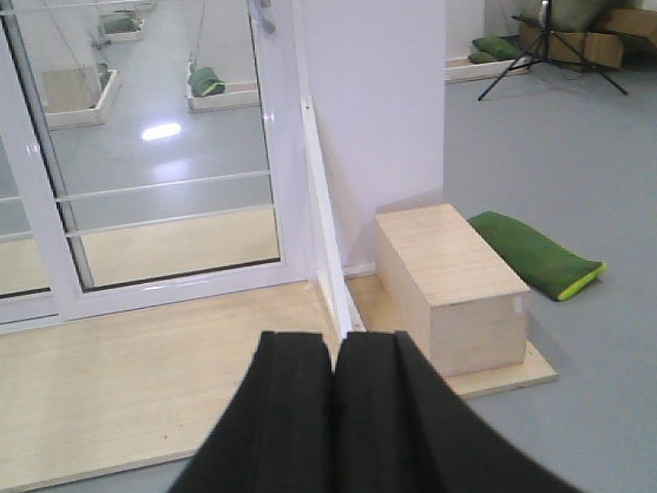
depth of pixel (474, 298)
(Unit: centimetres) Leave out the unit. 127.9
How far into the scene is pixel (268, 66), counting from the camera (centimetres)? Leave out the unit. 152.6
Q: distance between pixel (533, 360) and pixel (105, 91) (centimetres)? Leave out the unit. 125.6
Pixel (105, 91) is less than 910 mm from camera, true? No.
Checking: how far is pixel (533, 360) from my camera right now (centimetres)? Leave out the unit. 139.3
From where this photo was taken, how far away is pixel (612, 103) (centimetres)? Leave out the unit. 312.5
